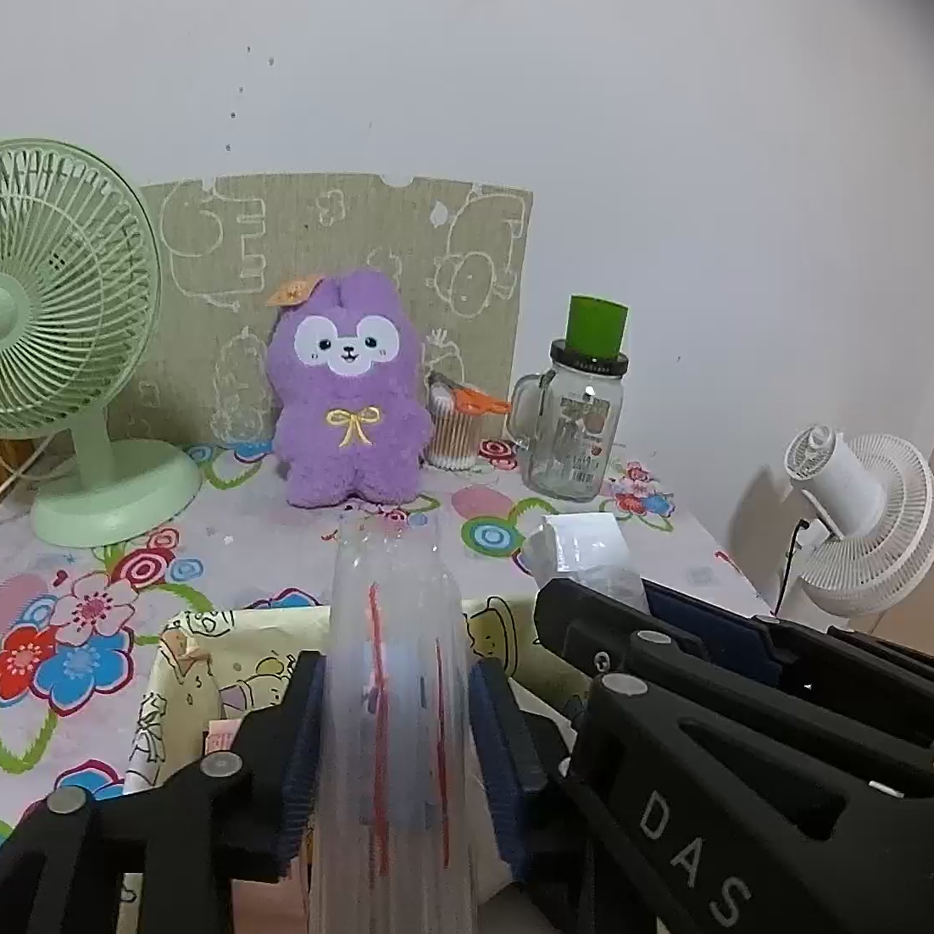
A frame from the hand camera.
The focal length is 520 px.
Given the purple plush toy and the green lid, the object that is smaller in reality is the green lid.
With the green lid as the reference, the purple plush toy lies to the left in the picture.
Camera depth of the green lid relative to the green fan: farther.
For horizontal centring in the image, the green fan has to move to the right.
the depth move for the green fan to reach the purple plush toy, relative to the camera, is farther
